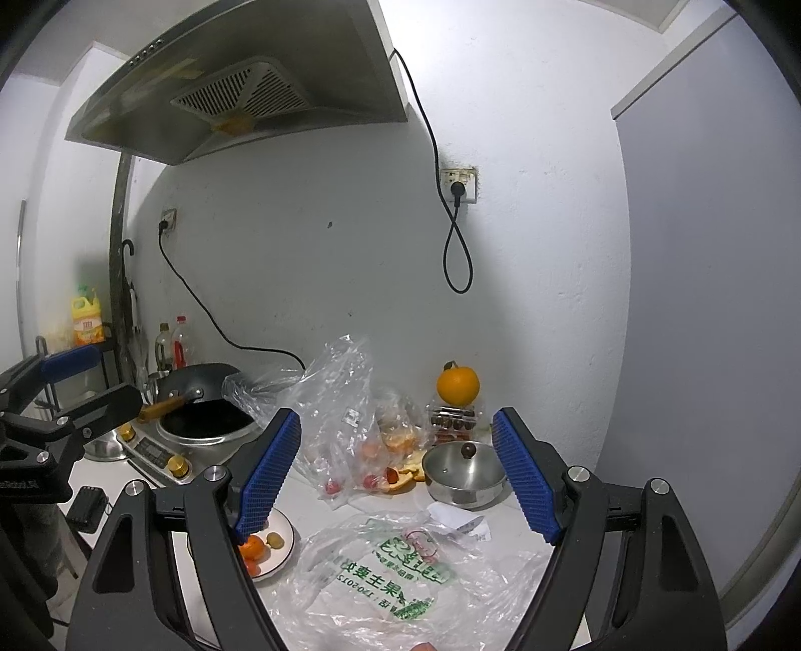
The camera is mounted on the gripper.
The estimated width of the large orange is 9.6 cm.
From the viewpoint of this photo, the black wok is 60.1 cm away.
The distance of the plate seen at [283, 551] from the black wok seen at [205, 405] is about 40.2 cm.
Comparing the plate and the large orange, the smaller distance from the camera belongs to the plate.
